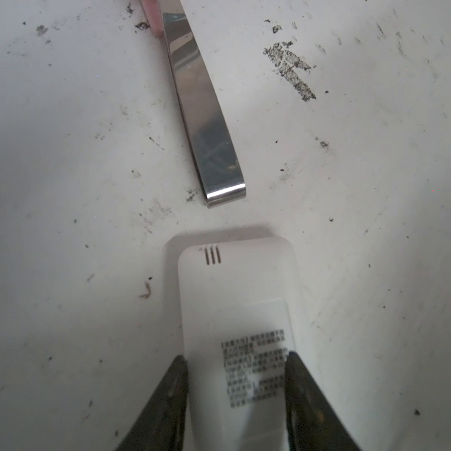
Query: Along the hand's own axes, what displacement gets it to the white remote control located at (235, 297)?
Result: 0.2 cm to the right; 1.6 cm up; 1.7 cm forward
